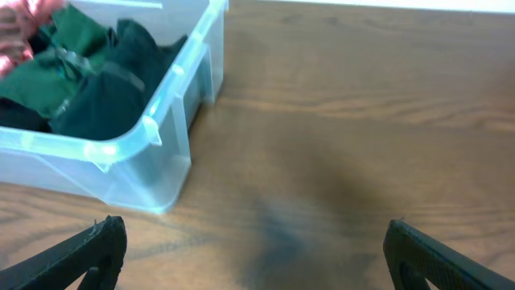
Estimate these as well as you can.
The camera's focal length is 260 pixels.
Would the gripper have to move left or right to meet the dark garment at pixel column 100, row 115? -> left
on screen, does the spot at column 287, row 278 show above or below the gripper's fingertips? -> below
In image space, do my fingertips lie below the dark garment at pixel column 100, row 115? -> yes
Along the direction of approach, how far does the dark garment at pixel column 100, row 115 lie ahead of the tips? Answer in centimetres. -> 16.4 centimeters
